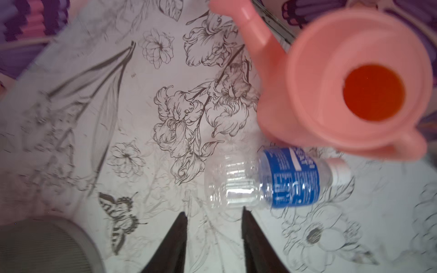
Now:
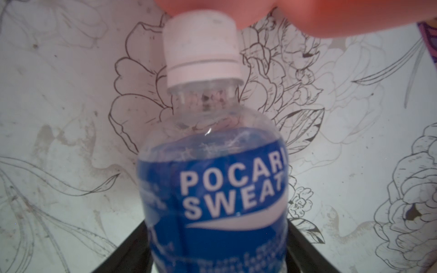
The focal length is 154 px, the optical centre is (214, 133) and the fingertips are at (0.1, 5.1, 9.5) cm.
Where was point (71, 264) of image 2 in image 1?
[224, 262]
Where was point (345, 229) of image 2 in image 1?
[392, 255]
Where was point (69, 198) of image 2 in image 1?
[228, 223]
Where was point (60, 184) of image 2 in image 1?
[225, 215]
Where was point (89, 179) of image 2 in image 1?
[238, 213]
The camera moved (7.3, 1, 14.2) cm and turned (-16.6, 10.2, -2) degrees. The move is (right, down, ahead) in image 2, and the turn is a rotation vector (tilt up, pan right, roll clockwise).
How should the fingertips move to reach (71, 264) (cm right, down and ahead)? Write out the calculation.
In image 1: (224, 262)
Lens distortion: small
Corrected for the turn = (224, 262) rotated by (16.6, -10.2, 2) degrees = (194, 200)
Parallax in x = 194 - 71 = 123 px
Pixels from centre = 194 - 214 = -20 px
Depth = (focal length * move right - pixels from centre * move ahead) / parallax = (154 * 7.3 - (-20) * 14.2) / 123 = (1124.2 - (-284)) / 123 = 1408.2 / 123 = 11.4 cm
Right of the camera: about -10.6 cm
Down from the camera: about 9.1 cm
From the fingertips = (right, down, depth) - fingertips = (-10.6, 9.1, 11.4) - (0.1, 5.1, 9.5) = (-10.7, 4.0, 1.9) cm
Is that point where the fingertips would close? no
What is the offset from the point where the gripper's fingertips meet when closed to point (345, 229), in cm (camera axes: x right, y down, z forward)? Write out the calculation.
In image 1: (392, 255)
Lens distortion: small, but non-square pixels can throw off triangulation
Depth by eye: about 12.9 cm
Right of the camera: about 11.0 cm
Down from the camera: about 7.5 cm
From the fingertips = (right, down, depth) - fingertips = (11.0, 7.5, 12.9) - (0.1, 5.1, 9.5) = (10.9, 2.4, 3.4) cm
Is that point where the fingertips would close? no
